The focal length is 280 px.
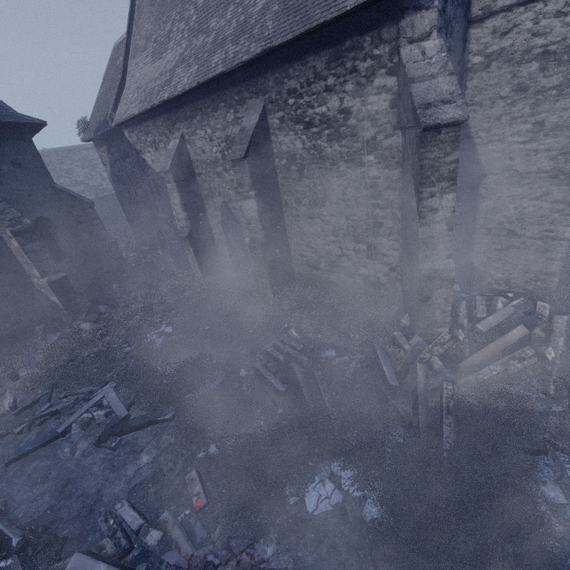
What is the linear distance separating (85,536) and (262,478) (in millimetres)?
2961

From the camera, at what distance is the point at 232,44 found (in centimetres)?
751

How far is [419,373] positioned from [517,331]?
2.37 meters

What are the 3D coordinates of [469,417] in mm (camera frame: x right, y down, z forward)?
(3118, 2231, 4809)

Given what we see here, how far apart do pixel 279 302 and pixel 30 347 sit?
844 centimetres

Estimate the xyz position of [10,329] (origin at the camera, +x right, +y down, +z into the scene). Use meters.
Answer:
(-9.78, 1.60, 10.15)

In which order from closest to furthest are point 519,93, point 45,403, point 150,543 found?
point 150,543
point 519,93
point 45,403

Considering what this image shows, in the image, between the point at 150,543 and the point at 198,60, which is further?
the point at 198,60

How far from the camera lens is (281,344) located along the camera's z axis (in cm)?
797

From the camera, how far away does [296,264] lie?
32.4 ft

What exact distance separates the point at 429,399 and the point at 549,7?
791 centimetres

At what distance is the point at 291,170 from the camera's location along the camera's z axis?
8.20m

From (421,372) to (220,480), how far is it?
409cm

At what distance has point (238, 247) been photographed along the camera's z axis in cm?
1159

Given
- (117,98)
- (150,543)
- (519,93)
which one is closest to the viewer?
(150,543)

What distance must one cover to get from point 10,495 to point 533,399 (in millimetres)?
9704

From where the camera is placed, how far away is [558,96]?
596 cm

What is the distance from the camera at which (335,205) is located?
25.6 ft

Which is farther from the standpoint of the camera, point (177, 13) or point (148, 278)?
point (148, 278)

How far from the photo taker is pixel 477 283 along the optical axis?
342 inches

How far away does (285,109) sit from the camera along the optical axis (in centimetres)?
745

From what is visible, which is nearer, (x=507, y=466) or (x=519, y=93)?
(x=507, y=466)

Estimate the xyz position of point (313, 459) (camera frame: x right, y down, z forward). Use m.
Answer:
(0.48, 2.97, 4.86)
